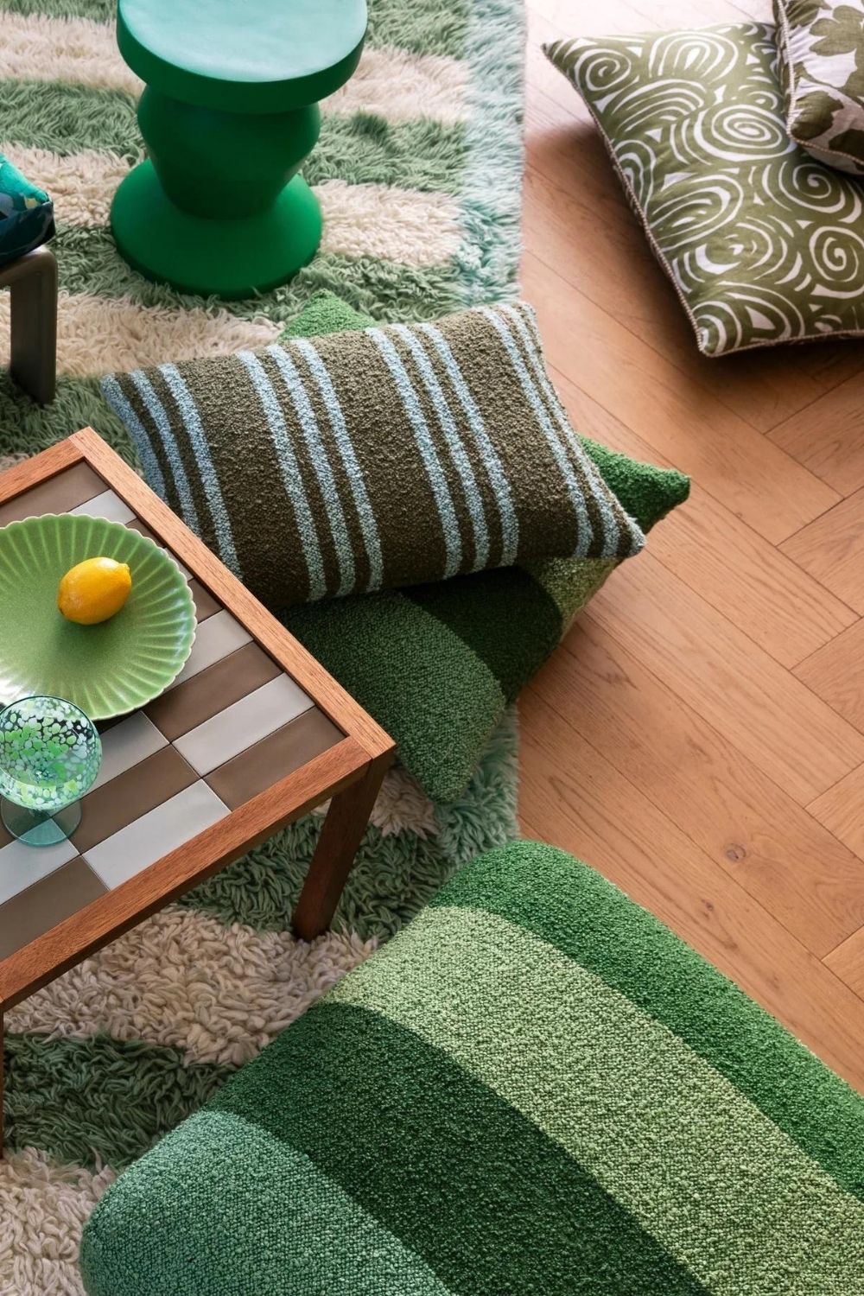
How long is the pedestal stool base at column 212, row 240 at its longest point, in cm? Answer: 29.5 cm
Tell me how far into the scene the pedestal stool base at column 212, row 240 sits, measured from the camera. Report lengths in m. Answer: 2.809 m
